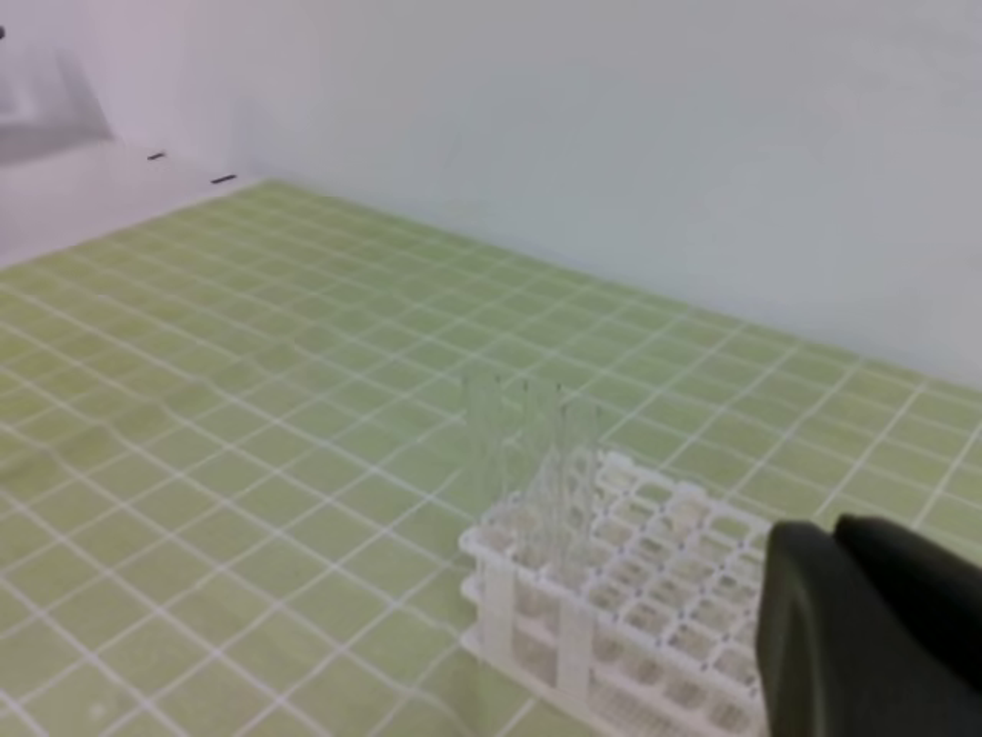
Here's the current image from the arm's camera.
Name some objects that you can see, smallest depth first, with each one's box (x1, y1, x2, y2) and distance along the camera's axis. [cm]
- white test tube rack: [460, 451, 769, 737]; 37.4 cm
- clear glass test tube: [555, 399, 600, 585]; 62.0 cm
- clear glass test tube: [463, 372, 506, 511]; 67.0 cm

